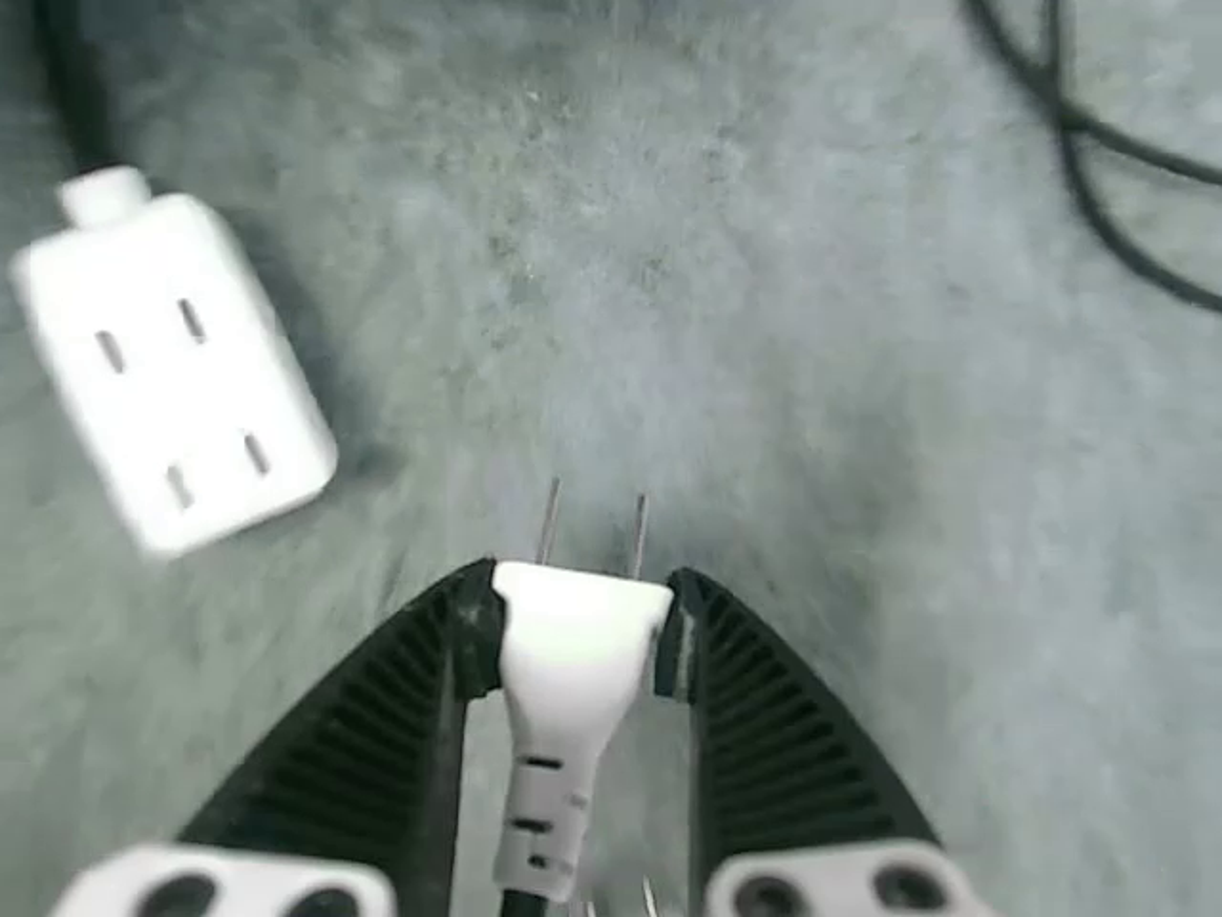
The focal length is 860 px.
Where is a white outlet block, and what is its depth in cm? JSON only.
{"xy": [172, 373], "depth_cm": 13.8}
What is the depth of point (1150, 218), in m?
0.202
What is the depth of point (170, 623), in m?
0.162
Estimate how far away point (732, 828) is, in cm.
8.4
